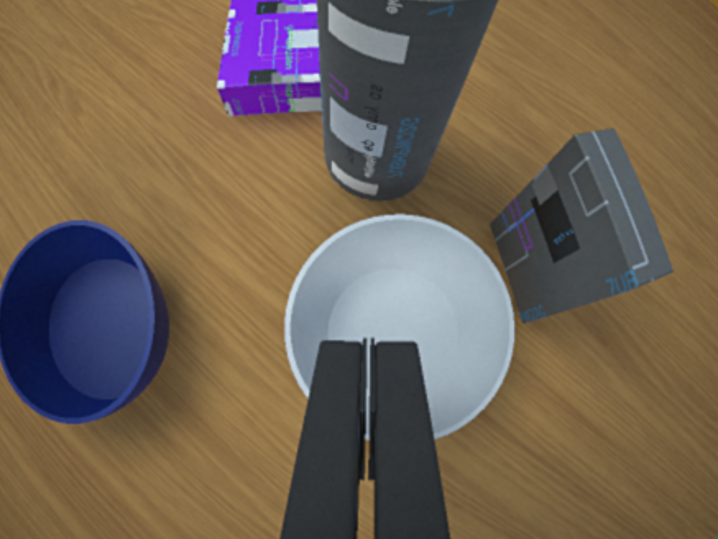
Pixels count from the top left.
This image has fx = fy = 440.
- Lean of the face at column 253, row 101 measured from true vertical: 0°
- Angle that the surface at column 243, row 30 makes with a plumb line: 90°
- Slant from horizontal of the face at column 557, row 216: 90°
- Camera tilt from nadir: 13°
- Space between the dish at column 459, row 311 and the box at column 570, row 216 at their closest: 16 mm
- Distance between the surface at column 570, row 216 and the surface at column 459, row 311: 74 mm
